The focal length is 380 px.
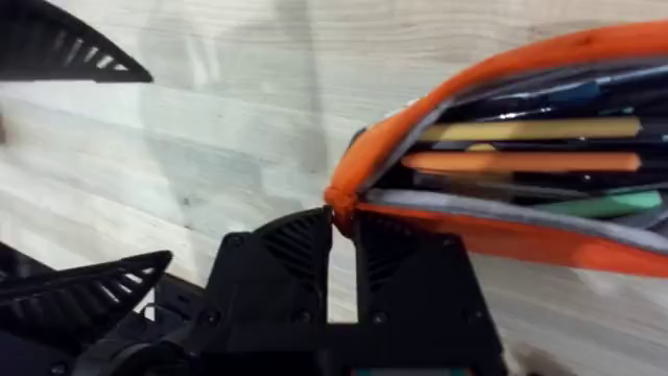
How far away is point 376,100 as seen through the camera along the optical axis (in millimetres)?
276

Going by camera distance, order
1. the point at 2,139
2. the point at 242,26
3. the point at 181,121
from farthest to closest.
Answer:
the point at 2,139 → the point at 181,121 → the point at 242,26

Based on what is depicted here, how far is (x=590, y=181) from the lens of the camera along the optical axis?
21.0 centimetres

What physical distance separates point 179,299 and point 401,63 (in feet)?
1.061

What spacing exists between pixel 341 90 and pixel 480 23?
10.3 centimetres

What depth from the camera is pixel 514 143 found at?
21.9 cm

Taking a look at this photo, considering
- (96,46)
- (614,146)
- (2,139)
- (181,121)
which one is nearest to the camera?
(96,46)

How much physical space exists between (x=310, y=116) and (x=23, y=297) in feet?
0.675

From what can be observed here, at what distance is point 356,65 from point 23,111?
0.461 metres

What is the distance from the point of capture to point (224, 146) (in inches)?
13.69

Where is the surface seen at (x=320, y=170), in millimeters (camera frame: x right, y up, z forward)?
(-14, 9, 307)

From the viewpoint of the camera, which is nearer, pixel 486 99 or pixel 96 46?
pixel 96 46

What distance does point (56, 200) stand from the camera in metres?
0.487

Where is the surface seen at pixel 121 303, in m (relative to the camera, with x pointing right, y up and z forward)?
(-0.106, -0.059, 0.186)

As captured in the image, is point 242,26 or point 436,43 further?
point 242,26

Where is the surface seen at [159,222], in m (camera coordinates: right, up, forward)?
(-0.191, -0.043, 0.407)

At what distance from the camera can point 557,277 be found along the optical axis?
244 millimetres

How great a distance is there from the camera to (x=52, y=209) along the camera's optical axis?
0.495m

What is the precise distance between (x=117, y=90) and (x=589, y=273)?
1.462ft

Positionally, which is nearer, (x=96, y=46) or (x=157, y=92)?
(x=96, y=46)

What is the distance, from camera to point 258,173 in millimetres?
336

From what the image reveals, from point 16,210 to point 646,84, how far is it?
0.708m

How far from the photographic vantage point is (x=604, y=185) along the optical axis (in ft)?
0.689
